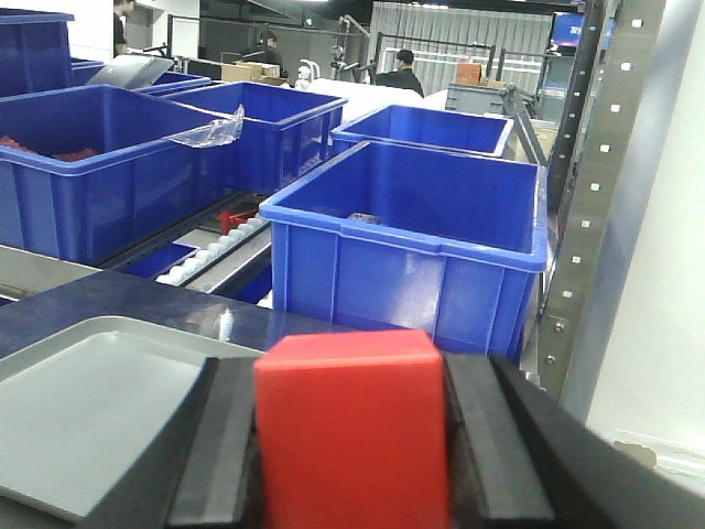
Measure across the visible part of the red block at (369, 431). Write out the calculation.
Actual size ≈ 3.1 cm
Endpoints: (259, 437), (447, 427)
Apparent size = √((447 - 259)² + (437 - 427)²) = 188 px
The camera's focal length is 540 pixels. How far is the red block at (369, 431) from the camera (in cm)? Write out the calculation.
Distance from the camera = focal length · actual size / apparent size = 540 · 3.1 / 188 = 8.9 cm
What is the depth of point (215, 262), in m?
0.937
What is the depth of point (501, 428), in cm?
8.5
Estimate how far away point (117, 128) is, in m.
1.226
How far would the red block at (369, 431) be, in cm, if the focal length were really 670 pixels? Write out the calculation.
Distance from the camera = focal length · actual size / apparent size = 670 · 3.1 / 188 = 11.0 cm
